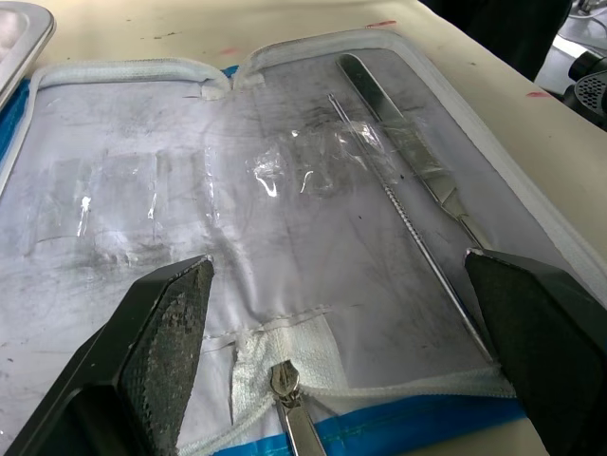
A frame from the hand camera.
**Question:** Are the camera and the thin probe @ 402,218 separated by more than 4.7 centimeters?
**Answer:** Yes.

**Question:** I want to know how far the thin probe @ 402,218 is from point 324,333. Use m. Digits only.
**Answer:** 0.04

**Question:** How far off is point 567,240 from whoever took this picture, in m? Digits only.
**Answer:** 0.10

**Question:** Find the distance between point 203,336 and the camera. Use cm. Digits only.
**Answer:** 9

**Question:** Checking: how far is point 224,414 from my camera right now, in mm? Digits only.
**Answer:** 79

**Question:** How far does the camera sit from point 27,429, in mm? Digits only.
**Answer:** 53

